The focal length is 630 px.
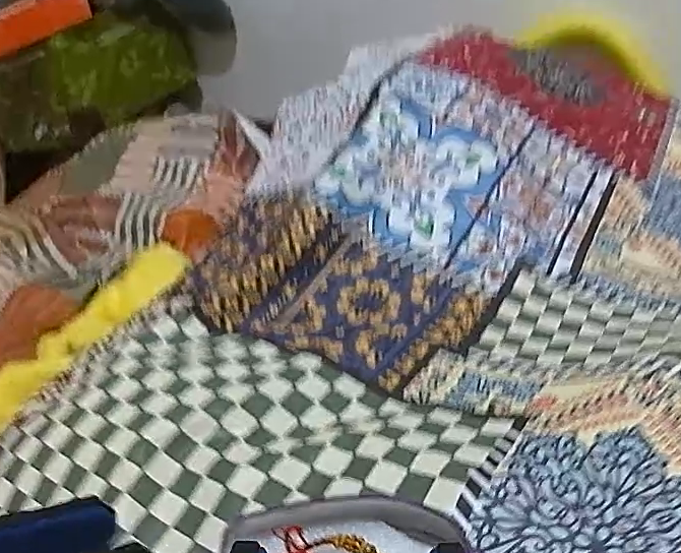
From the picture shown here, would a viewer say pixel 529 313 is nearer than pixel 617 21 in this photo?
Yes

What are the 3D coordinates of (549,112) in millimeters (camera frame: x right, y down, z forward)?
(195, -162, 563)

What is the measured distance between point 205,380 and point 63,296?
504mm

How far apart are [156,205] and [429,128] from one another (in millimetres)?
526

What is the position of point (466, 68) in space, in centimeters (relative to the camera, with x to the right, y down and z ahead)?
(11.7, -20.3, 57.3)

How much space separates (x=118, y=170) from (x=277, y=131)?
0.54 m

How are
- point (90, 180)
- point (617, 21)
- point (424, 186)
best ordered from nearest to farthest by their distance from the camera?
point (424, 186) < point (90, 180) < point (617, 21)

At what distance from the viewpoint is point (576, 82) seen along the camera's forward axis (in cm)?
62.3

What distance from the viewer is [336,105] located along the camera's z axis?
21.84 inches

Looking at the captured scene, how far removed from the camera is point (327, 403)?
1.092ft

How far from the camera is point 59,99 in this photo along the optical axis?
1.38 m

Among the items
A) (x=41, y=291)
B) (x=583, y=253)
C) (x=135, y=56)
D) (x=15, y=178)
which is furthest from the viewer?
(x=15, y=178)

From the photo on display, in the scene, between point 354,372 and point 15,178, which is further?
point 15,178

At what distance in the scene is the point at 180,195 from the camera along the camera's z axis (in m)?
0.93

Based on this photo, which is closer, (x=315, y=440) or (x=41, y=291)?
(x=315, y=440)

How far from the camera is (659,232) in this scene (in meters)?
0.48

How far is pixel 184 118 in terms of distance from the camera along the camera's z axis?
3.404 ft

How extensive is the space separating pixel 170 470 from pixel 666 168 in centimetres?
51.4

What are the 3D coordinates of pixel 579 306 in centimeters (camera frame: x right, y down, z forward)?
(16.3, 1.6, 41.0)

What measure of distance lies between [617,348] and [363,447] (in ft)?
0.56

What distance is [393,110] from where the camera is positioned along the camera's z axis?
0.51 metres

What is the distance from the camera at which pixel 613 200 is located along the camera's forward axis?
504 mm

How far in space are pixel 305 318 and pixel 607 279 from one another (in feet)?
0.71
